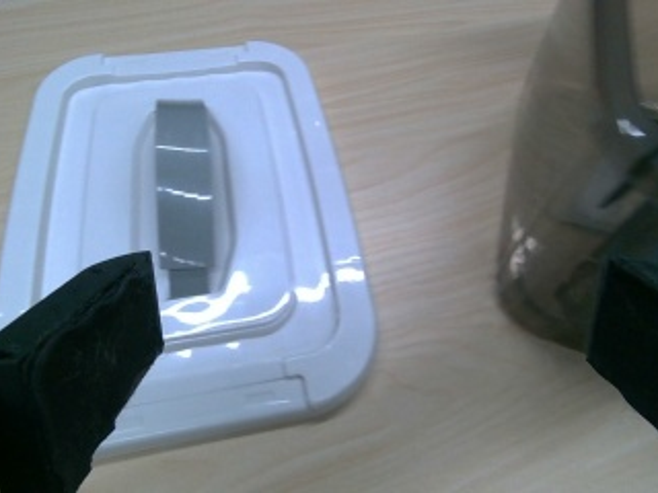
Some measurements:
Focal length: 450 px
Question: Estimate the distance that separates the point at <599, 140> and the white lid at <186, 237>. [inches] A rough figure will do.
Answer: approx 6 inches

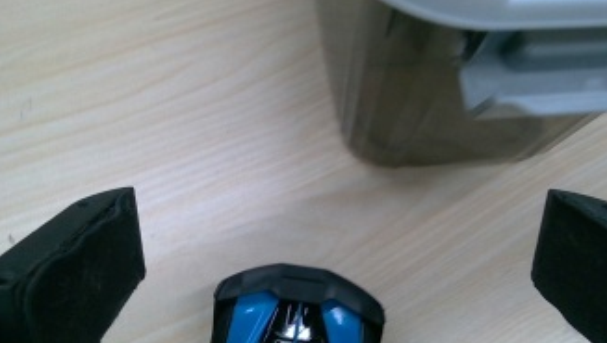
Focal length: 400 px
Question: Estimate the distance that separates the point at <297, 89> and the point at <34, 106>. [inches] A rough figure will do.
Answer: approx 6 inches

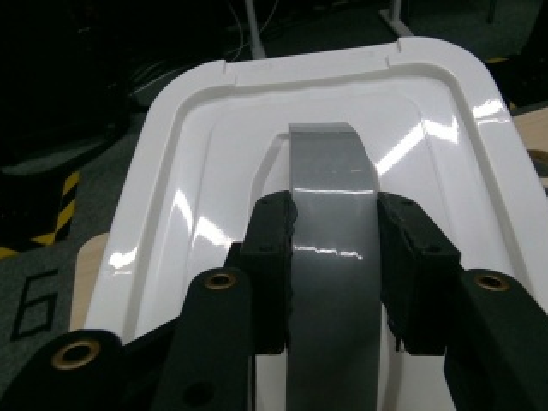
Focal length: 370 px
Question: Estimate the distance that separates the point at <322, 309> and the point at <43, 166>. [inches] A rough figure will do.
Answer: approx 70 inches

